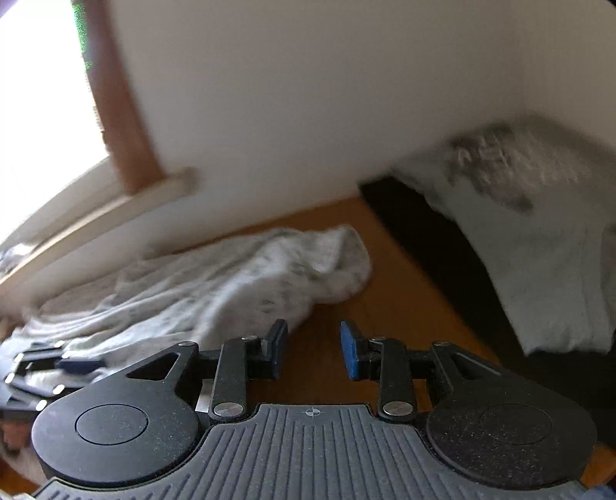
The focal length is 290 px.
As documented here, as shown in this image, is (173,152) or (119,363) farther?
(173,152)

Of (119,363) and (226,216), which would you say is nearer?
(119,363)

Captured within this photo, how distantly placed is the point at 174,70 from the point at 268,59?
120 mm

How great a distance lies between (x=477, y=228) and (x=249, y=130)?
0.28 m

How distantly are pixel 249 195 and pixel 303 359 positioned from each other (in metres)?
0.26

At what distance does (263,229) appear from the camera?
38.6 cm

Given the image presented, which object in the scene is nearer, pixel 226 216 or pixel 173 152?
pixel 173 152

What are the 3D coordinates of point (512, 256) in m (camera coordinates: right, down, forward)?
(0.142, 0.000, 0.173)

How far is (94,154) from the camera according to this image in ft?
1.40

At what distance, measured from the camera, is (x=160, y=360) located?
0.07 metres

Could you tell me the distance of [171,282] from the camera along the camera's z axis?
30.6 centimetres

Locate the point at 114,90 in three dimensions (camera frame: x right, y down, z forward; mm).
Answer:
(-265, -220, 267)

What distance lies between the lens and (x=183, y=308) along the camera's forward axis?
0.865 ft

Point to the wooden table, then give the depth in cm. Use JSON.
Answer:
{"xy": [400, 277], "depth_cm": 23.8}

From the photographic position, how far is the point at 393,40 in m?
0.29

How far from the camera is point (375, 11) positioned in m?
0.26

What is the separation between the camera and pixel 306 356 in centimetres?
19.5

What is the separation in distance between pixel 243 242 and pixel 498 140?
35.2 centimetres
